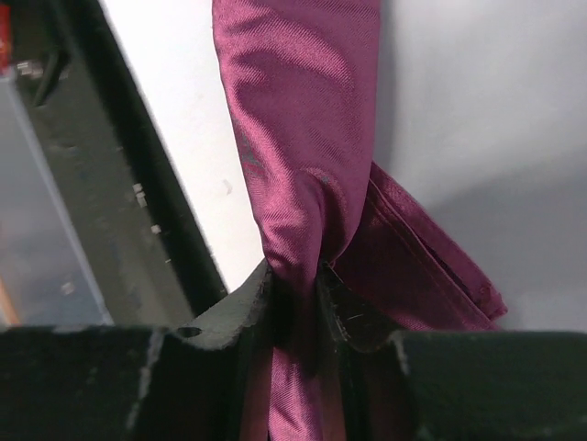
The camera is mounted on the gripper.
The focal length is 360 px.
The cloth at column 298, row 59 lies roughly 7.5 centimeters from the fingertips.
